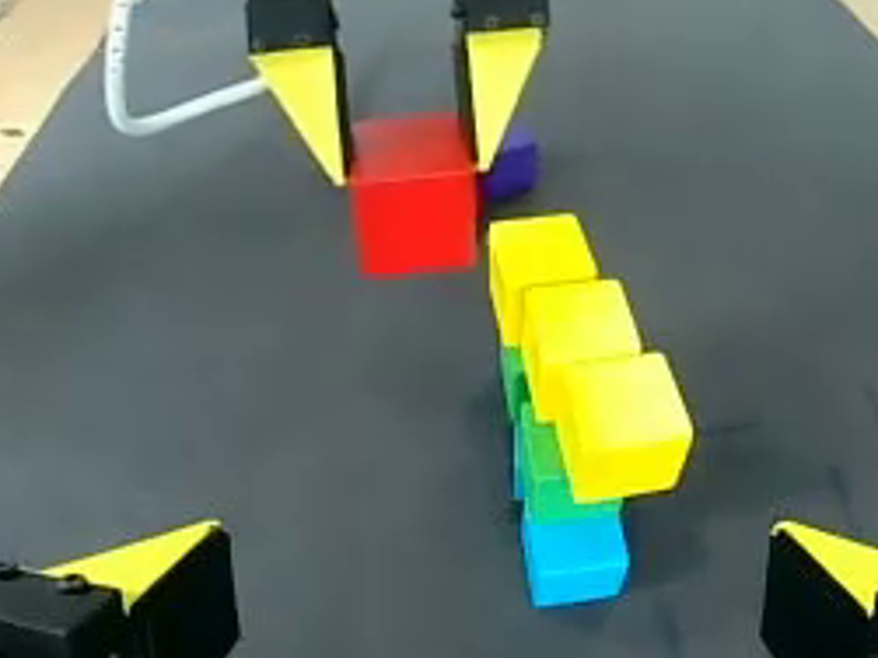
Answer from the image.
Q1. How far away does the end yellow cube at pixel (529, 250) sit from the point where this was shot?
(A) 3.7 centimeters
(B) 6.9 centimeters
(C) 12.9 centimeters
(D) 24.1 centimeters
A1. (D)

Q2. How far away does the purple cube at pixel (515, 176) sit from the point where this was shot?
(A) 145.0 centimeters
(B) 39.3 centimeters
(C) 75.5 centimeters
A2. (B)

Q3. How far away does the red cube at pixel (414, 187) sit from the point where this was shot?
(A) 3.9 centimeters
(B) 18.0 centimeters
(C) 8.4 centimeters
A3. (B)

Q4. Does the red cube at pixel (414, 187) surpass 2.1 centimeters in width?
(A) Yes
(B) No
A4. (A)

